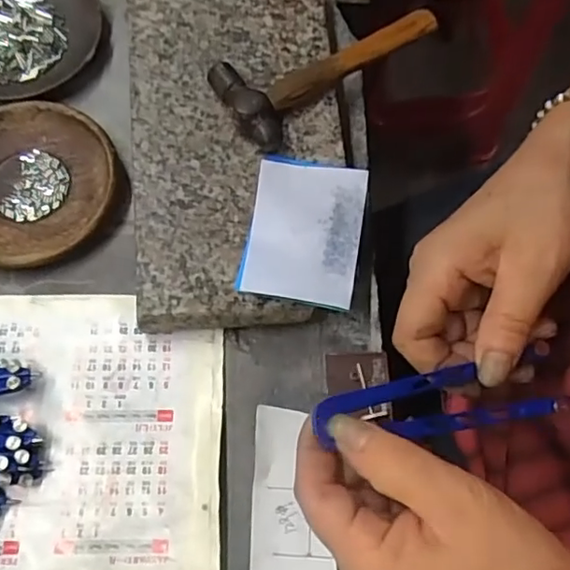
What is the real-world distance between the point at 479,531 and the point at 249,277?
0.572 feet

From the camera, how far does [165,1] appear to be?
41.5cm

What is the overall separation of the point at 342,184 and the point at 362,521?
20.8cm

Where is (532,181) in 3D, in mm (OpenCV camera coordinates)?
(111, -46, 277)

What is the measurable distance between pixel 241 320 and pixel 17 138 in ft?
0.648

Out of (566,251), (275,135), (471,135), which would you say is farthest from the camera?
(471,135)

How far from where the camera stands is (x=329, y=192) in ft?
1.209

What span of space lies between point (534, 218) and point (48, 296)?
0.899 ft

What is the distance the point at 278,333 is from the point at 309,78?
162mm

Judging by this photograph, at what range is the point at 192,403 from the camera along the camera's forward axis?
34.3 cm

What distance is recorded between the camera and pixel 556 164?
0.277 m

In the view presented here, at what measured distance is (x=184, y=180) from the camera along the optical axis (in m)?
0.368

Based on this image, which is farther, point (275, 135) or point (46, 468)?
point (275, 135)

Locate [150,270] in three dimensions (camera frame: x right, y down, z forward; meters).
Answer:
(-0.078, -0.008, 0.346)

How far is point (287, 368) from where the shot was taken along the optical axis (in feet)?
1.172

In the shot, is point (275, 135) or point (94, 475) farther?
point (275, 135)

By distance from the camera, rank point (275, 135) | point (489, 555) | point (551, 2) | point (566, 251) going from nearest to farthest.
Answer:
point (489, 555), point (566, 251), point (275, 135), point (551, 2)

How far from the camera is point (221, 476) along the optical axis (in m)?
0.327

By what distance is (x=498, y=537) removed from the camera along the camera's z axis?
0.701ft

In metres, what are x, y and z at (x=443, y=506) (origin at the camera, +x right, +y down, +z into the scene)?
(0.058, 0.082, 0.218)

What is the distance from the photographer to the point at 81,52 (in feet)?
1.390

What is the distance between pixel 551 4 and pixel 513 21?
0.053 metres
